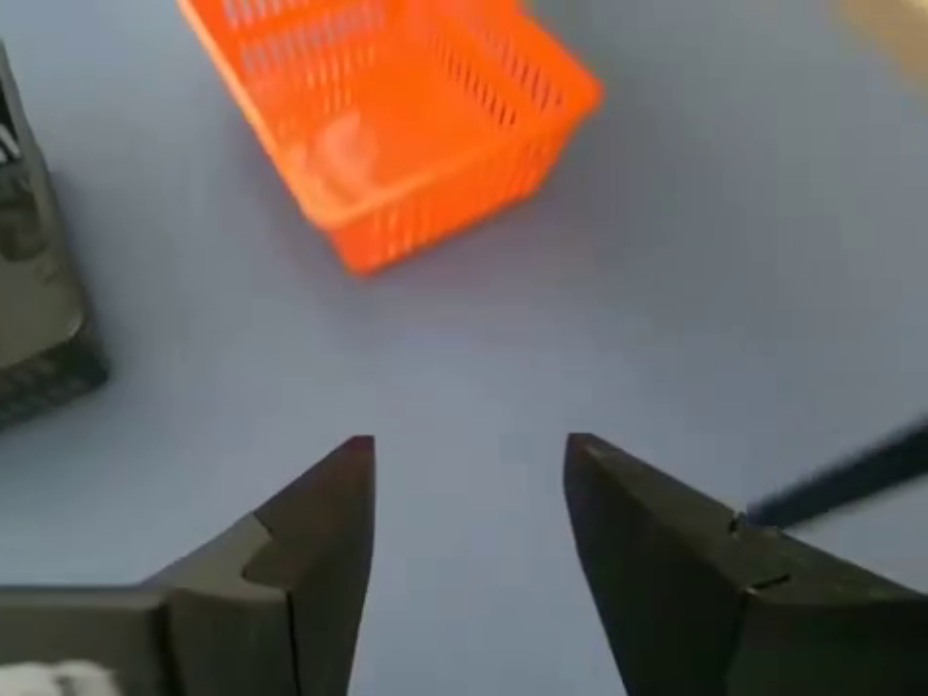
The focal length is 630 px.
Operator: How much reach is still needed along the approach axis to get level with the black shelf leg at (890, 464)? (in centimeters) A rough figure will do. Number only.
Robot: 8
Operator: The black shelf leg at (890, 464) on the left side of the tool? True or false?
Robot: false
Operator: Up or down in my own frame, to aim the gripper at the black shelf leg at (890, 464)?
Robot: down
